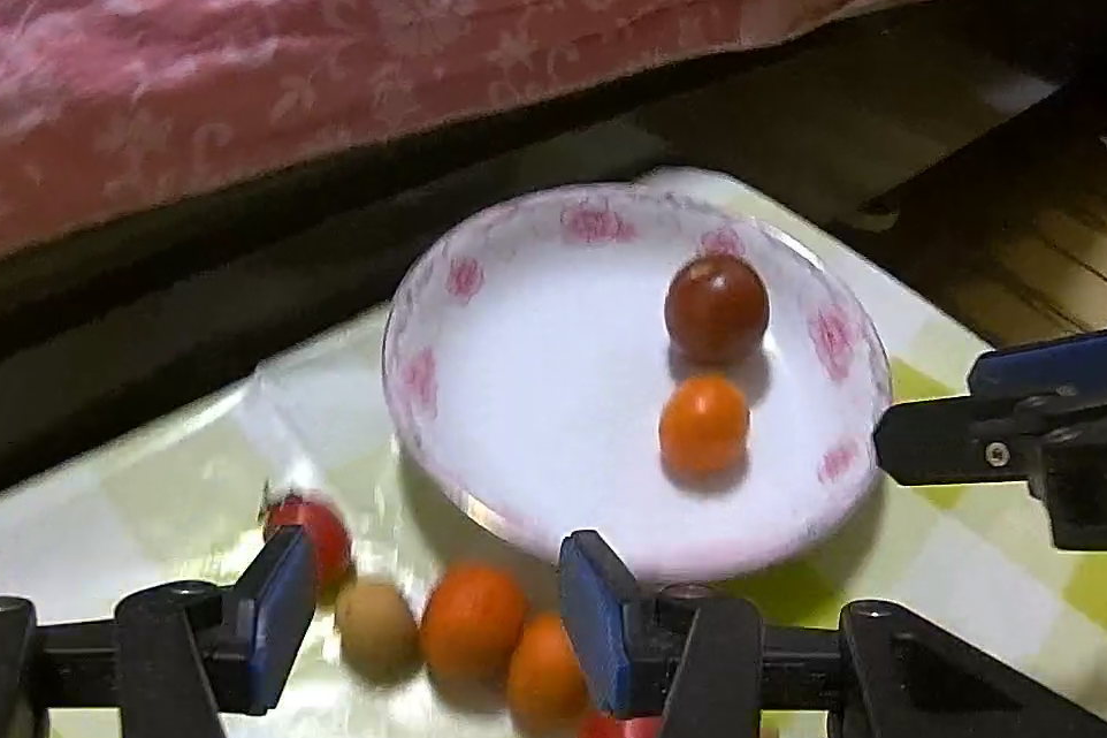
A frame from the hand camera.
Please compute the straight-line distance between the small orange fruit at 705,427 and the green checked cloth at 1066,609.
15.5 centimetres
What is the depth value of the tan fruit at 378,629?
23.9 centimetres
Hey, how wide's the tan fruit at 378,629?
2.3 centimetres
What's the camera's distance to the dark red tomato at 717,306?
29.7 centimetres
